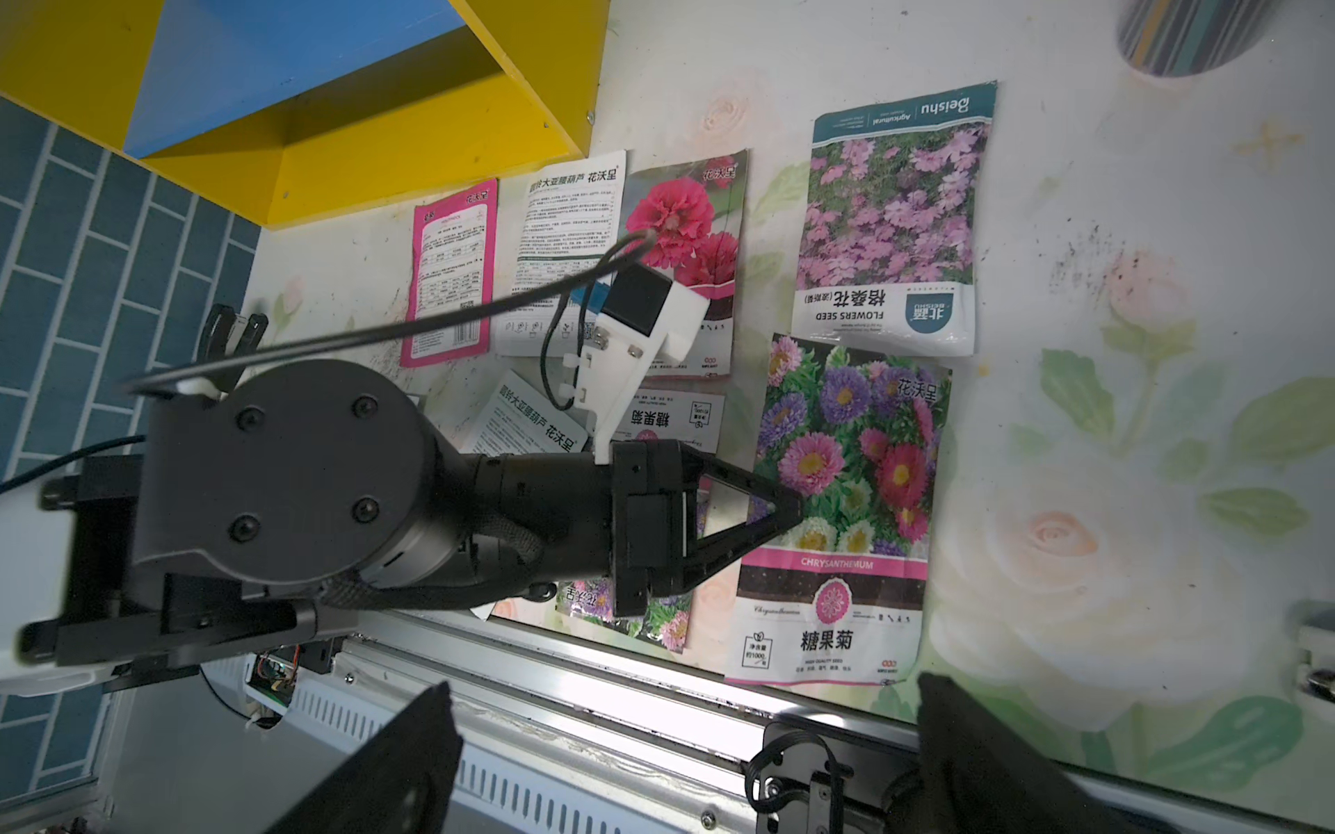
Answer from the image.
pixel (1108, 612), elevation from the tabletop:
0.0 centimetres.
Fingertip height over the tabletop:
22.5 centimetres.
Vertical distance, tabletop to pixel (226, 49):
14.3 centimetres.
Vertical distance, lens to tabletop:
32.1 centimetres.
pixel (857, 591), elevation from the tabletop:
2.3 centimetres.
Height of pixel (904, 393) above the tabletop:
3.1 centimetres.
